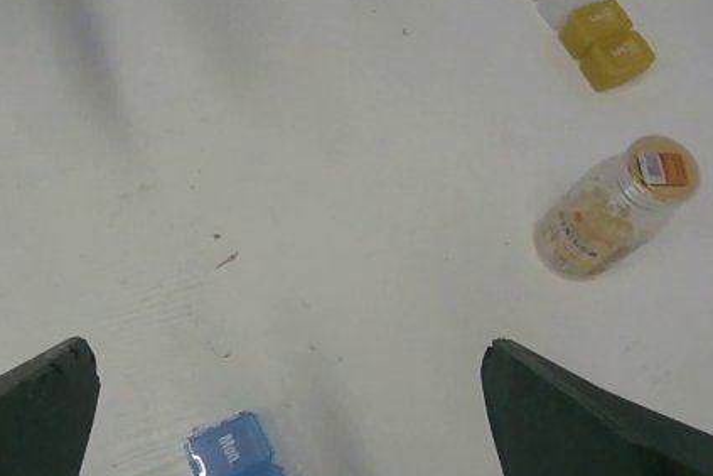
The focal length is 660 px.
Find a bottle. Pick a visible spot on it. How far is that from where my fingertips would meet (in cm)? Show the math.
Where the fingertips would meet: at (291, 356), depth ≈ 14.9 cm
Bottle: at (626, 198), depth ≈ 33.3 cm
Ahead = object depth − fingertip depth = 33.3 − 14.9 = 18.4 cm
Right of the fingertips ≈ 16.9 cm
Down from the fingertips ≈ -5.8 cm
Total distance = √(ahead² + right² + down²) = √(18.4² + 16.9² + (-5.8)²) = 25.6 cm
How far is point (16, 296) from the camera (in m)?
0.36
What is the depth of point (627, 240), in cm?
35.4
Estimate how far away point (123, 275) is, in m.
0.37
